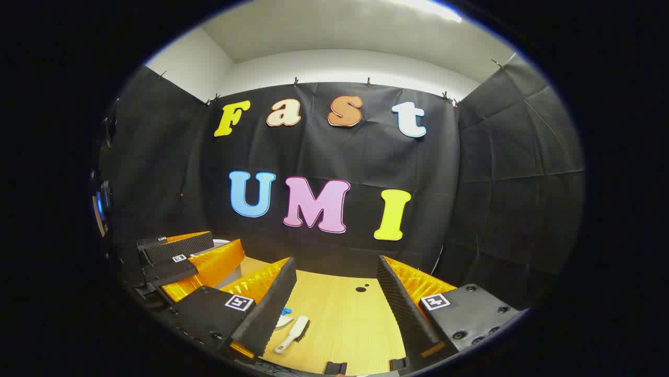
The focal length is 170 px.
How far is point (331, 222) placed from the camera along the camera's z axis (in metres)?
0.95

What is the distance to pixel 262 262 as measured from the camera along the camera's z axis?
0.99 meters

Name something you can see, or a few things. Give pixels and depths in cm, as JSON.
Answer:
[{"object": "desk", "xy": [339, 319], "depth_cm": 52.0}]

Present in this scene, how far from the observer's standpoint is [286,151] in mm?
1019

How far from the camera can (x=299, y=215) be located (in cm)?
98.9

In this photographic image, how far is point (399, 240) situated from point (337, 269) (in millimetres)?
427

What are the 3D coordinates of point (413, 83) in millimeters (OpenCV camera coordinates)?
(622, -990, 963)

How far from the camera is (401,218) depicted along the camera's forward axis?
0.89 m

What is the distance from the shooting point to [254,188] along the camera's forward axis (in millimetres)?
1042

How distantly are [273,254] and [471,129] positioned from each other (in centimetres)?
159.5

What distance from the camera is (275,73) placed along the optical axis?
116.4 cm

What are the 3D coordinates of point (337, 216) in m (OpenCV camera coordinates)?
(0.010, 0.154, 0.943)

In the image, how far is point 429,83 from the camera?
0.94 metres

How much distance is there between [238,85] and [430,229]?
2297 millimetres

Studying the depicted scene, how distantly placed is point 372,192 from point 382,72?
114.7 centimetres
